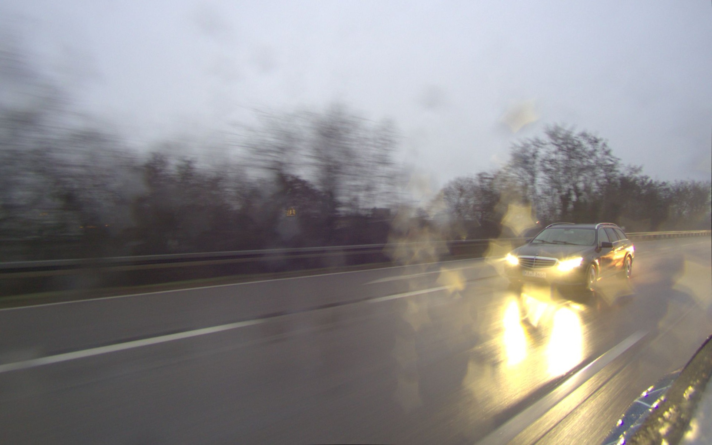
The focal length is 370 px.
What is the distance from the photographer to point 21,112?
991 cm

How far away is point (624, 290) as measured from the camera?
8.12 meters

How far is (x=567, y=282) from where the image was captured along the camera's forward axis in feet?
26.1

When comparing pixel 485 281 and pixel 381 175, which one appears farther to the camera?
pixel 381 175

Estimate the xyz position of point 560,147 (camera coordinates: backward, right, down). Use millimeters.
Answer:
(-30482, 17335, -5678)

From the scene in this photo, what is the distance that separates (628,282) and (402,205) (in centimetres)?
990

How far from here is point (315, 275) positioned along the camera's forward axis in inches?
398

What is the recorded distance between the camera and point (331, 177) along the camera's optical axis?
16.1 meters

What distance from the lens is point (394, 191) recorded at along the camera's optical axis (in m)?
19.1

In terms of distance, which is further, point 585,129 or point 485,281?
point 585,129

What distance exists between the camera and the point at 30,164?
38.9ft

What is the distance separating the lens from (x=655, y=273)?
10.5 meters

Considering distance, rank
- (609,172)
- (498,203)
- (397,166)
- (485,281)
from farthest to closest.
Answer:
(609,172), (498,203), (397,166), (485,281)

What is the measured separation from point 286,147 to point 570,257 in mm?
10190

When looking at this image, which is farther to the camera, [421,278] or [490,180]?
[490,180]

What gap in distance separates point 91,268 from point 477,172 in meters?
28.8

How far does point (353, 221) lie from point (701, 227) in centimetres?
7175

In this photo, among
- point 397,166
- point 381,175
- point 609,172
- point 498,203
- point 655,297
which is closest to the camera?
point 655,297

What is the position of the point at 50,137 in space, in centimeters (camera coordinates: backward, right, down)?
(-1131, -923, -239)

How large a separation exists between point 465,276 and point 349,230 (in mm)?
7726

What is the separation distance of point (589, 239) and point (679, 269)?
15.1 feet

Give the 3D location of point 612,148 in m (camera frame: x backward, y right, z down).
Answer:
(-31.85, 22.55, -5.83)

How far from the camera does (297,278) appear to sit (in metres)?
9.62
